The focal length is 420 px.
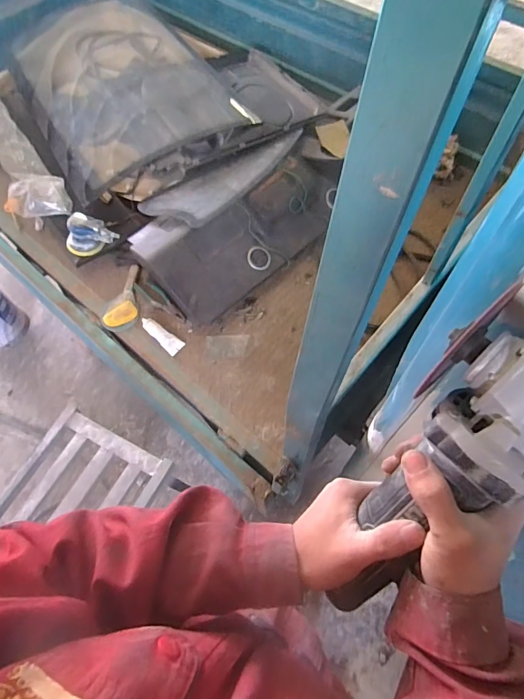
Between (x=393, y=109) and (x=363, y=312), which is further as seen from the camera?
(x=363, y=312)

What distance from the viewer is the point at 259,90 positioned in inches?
64.65

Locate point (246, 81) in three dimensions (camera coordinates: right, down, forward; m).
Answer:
(-0.060, -1.049, 1.643)

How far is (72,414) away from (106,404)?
816 mm

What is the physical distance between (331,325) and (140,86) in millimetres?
1686

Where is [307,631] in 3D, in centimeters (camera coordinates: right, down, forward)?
(5.7, 34.8, 51.9)

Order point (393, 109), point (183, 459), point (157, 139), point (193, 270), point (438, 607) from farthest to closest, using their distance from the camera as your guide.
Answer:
point (183, 459)
point (157, 139)
point (193, 270)
point (438, 607)
point (393, 109)

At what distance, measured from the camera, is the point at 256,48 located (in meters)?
1.88

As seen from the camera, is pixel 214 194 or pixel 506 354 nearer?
pixel 506 354

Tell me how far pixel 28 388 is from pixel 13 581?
2020mm

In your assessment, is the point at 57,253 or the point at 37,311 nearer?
the point at 57,253

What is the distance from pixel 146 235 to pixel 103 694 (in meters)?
1.21

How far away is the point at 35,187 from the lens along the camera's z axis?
1.45 m

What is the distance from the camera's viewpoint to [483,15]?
18.2 cm

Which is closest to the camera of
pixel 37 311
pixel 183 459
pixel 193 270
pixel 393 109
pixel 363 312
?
pixel 393 109

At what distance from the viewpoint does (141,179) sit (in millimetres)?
1484

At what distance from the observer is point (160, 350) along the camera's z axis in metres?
1.25

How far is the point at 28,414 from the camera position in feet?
6.49

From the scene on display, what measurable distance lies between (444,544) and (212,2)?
2348 millimetres

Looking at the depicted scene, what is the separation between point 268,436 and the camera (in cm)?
111.1

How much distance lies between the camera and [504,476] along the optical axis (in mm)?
246

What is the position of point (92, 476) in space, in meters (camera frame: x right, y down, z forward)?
(-0.454, 0.342, 1.125)

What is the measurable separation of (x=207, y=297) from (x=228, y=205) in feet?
0.94
